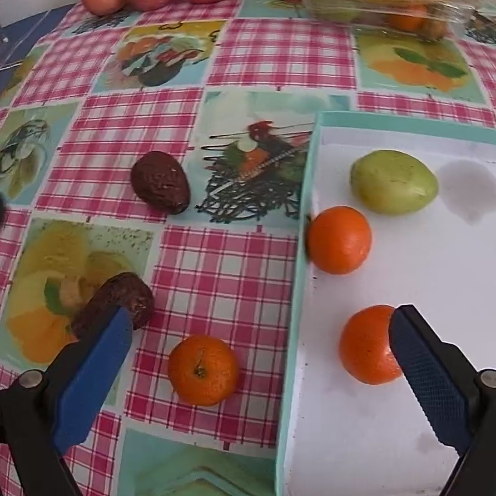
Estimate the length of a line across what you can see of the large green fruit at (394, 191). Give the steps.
True span ~ 3.6 cm
Edges: (394, 150), (394, 216)
Span in the image = 216 - 150 = 66 px
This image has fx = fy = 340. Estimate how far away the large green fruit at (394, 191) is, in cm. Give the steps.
Depth = focal length * true span / span in the image = 340 * 3.6 / 66 = 18.5 cm
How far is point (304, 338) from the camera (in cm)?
17.0
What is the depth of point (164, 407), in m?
0.160
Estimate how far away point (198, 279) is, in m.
0.194
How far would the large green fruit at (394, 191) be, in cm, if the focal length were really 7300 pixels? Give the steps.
Depth = focal length * true span / span in the image = 7300 * 3.6 / 66 = 398.2 cm
